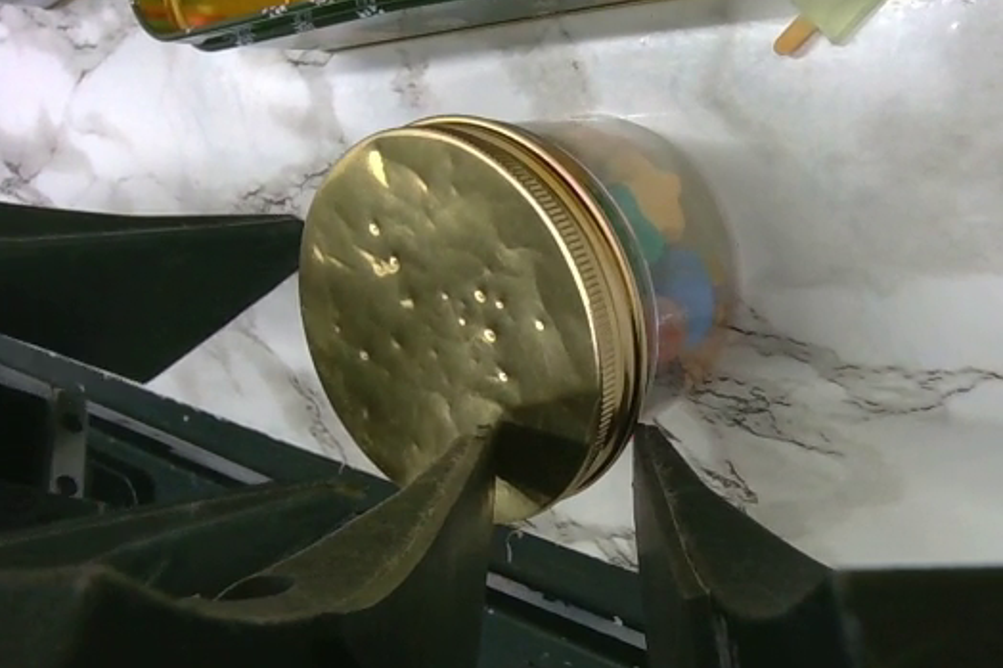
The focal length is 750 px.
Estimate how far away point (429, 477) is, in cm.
11.4
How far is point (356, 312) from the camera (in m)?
0.161
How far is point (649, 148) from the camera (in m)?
0.172
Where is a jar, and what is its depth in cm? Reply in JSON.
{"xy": [523, 280], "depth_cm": 13.2}
